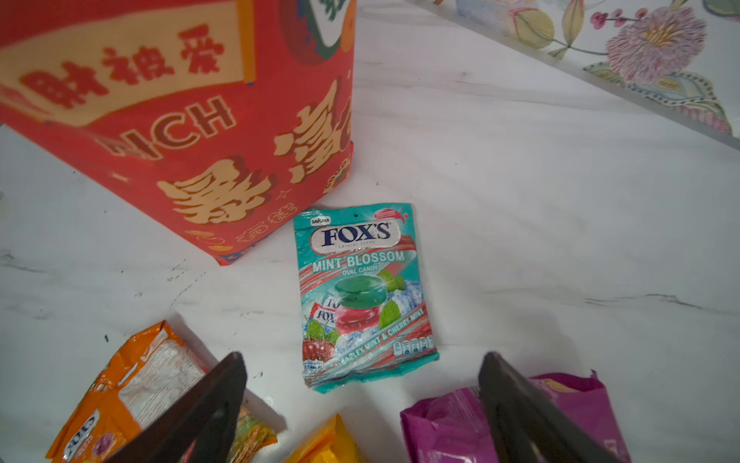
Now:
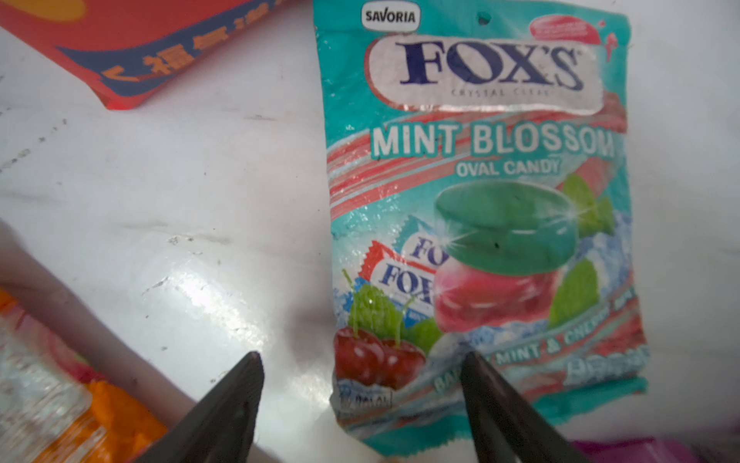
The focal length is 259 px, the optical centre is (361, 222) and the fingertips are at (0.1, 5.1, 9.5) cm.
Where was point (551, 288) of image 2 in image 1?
[378, 312]
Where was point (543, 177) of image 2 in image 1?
[372, 272]
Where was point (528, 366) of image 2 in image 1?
[377, 348]
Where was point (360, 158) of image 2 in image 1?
[309, 273]
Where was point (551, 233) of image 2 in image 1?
[376, 291]
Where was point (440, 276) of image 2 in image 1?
[336, 312]
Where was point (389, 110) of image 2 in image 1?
[318, 256]
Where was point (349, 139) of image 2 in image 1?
[305, 267]
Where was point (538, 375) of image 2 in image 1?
[382, 352]
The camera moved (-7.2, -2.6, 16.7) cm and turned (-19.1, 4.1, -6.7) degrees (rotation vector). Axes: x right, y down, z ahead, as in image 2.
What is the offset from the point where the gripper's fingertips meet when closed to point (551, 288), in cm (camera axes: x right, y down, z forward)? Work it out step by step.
In image 1: (378, 312)
Lens distortion: small
Without the rotation = (378, 312) rotated by (19.1, -4.1, 6.7) degrees = (354, 223)
Parallax in x = 354 - 551 = -197 px
Pixels from centre = 354 - 361 = -7 px
Depth = (focal length · move right - pixels from centre · move ahead) / parallax = (259 · (-7.2) - (-7) · 16.7) / (-197) = (-1864.8 - (-116.9)) / (-197) = -1747.9 / (-197) = 8.9 cm
Right of the camera ≈ 6.6 cm
Down from the camera ≈ 2.1 cm
From the fingertips = (right, down, depth) - fingertips = (6.6, 2.1, 8.9) - (0.1, 5.1, 9.5) = (6.5, -3.0, -0.6) cm
If I closed now, would that point be between the fingertips? no
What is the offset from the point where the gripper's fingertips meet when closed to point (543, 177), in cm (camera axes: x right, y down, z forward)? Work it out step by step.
In image 1: (372, 272)
Lens distortion: small
Without the rotation = (372, 272) rotated by (19.1, -4.1, 6.7) degrees = (353, 185)
Parallax in x = 353 - 543 = -190 px
Pixels from centre = 353 - 361 = -8 px
Depth = (focal length · move right - pixels from centre · move ahead) / parallax = (259 · (-7.2) - (-8) · 16.7) / (-190) = (-1864.8 - (-133.6)) / (-190) = -1731.2 / (-190) = 9.1 cm
Right of the camera = (x - centre x) · depth / focal length = (543 - 361) · 9.1 / 259 = 6.4 cm
Down from the camera = (y - centre y) · depth / focal length = (177 - 222) · 9.1 / 259 = -1.6 cm
From the fingertips = (right, down, depth) - fingertips = (6.4, -1.6, 9.1) - (0.1, 5.1, 9.5) = (6.3, -6.7, -0.4) cm
If I closed now, would that point be between the fingertips? no
